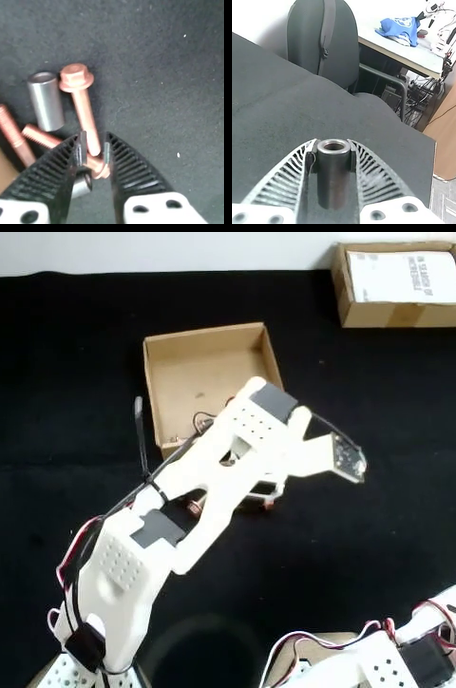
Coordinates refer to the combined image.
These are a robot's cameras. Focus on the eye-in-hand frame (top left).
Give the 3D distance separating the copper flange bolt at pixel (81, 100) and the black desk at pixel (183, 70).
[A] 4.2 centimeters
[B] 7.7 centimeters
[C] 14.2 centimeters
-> [B] 7.7 centimeters
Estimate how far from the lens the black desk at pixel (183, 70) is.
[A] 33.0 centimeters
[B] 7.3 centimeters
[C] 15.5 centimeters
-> [C] 15.5 centimeters
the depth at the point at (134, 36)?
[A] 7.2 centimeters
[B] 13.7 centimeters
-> [B] 13.7 centimeters
